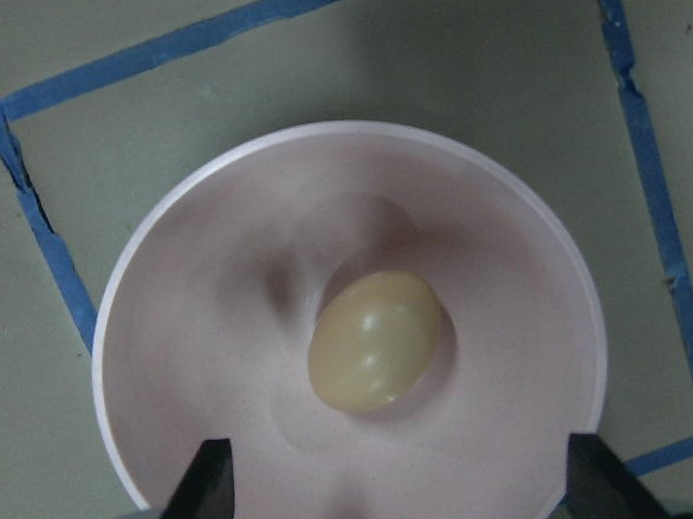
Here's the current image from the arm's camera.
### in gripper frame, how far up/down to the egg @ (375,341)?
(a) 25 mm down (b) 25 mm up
(b)

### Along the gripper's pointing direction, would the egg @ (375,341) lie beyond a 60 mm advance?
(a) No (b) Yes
(a)

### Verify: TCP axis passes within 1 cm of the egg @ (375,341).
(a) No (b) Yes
(a)

